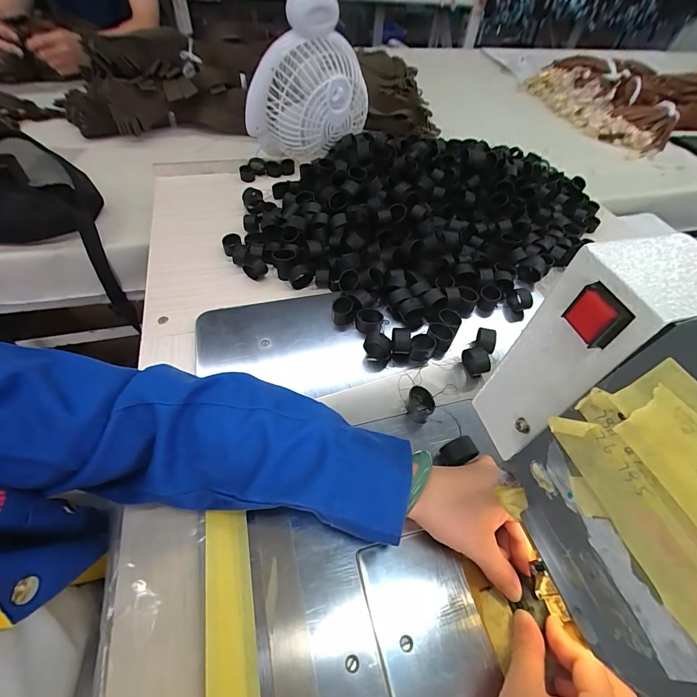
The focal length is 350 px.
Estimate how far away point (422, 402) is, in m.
0.350
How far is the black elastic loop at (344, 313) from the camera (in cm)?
43.8
